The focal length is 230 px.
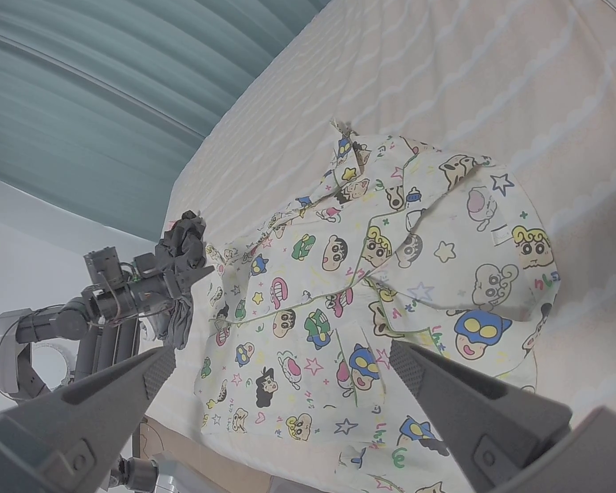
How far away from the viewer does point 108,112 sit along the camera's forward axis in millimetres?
1098

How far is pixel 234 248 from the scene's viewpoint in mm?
510

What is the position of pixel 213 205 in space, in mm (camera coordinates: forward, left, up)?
(747, 327, 143)

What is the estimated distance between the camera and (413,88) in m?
0.306

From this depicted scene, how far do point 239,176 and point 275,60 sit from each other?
0.714 meters

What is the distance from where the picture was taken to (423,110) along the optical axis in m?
0.289

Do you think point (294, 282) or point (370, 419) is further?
point (294, 282)

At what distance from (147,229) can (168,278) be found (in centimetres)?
246.9

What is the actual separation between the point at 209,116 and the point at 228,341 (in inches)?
62.15

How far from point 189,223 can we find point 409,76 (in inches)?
28.82

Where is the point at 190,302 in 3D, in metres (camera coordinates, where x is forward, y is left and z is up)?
(0.609, 0.338, -0.169)

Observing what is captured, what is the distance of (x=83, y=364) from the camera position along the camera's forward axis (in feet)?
4.355

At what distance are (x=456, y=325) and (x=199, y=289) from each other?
616 mm

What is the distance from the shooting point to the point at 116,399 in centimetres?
4.6

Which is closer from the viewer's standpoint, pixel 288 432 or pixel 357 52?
pixel 288 432

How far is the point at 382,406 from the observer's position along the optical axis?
0.208 meters

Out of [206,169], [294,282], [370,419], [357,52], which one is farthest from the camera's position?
[206,169]

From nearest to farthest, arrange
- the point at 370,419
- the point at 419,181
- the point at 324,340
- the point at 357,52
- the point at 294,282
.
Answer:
1. the point at 370,419
2. the point at 419,181
3. the point at 324,340
4. the point at 294,282
5. the point at 357,52

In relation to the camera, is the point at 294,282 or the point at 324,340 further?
the point at 294,282

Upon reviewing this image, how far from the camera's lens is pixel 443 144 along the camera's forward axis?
0.851 ft

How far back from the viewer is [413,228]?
0.843 feet

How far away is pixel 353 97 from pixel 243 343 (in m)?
0.518

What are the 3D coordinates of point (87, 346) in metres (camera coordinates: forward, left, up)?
(1.436, 1.991, -0.973)
